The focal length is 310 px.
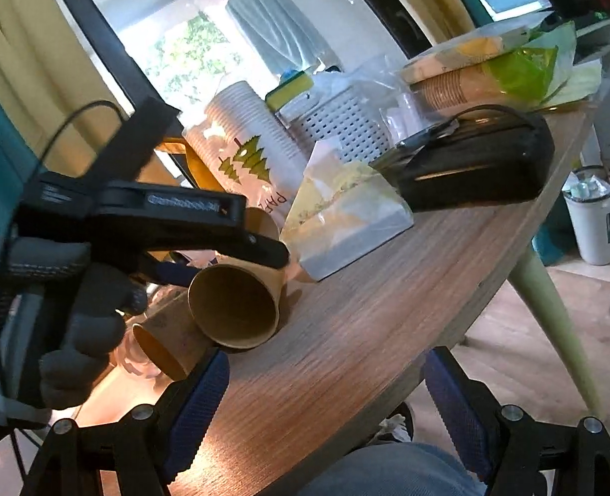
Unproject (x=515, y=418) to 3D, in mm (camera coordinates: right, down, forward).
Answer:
(57, 46, 60)

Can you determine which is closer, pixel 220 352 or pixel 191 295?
pixel 220 352

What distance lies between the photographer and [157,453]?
61 millimetres

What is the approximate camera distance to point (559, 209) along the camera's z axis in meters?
0.812

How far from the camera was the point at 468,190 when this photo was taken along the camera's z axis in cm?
17.7

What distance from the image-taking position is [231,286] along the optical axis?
0.236 meters

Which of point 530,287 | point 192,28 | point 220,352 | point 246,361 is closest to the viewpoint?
point 220,352

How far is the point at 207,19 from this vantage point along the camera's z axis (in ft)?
8.342

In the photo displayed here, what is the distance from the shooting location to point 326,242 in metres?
0.230

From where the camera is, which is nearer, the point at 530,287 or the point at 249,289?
the point at 249,289

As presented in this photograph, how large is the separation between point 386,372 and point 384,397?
0.012 metres

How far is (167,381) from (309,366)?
0.700 feet

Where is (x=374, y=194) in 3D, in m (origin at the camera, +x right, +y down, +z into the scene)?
(0.049, -0.039, 0.214)

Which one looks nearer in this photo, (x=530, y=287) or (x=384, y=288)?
(x=384, y=288)

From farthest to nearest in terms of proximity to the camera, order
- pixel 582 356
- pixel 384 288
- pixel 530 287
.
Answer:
1. pixel 582 356
2. pixel 530 287
3. pixel 384 288

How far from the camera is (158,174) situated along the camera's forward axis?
1.905 ft

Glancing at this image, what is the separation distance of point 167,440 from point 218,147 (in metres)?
0.402

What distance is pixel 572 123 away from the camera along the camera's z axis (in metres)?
0.159

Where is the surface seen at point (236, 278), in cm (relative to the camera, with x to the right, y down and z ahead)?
(-5.4, 2.3, 23.5)

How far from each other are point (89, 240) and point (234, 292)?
0.131 metres

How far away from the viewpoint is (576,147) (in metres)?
0.149

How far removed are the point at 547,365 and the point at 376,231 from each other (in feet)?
2.636
